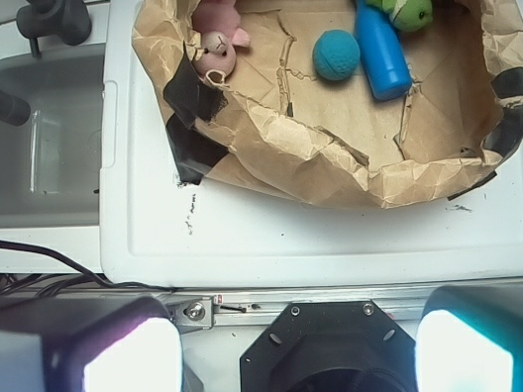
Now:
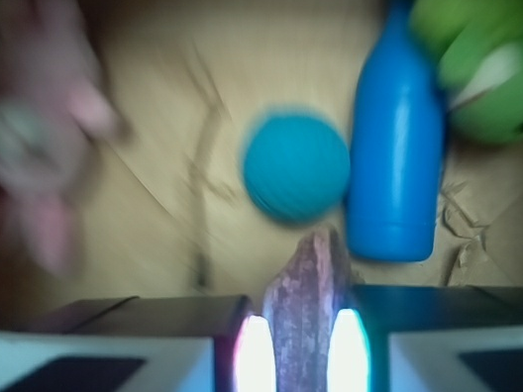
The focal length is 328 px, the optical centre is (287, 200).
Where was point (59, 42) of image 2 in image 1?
[229, 5]
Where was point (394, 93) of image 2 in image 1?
[370, 19]
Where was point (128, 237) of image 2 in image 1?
[253, 97]
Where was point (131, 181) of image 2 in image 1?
[253, 72]
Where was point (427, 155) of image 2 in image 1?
[385, 42]
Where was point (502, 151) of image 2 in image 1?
[424, 48]
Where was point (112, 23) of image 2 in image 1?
[242, 1]
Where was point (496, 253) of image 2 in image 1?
[426, 93]
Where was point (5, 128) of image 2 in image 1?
[213, 37]
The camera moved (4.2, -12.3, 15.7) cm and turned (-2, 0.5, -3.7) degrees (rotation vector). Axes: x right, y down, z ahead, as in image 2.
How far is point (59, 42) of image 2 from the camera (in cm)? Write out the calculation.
Same point in image 1: (229, 5)
Lens distortion: too large to triangulate
Depth by eye ≈ 11.2 cm
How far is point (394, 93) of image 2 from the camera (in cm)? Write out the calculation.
Same point in image 1: (370, 19)
Lens distortion: too large to triangulate
Depth by eye ≈ 11.1 cm
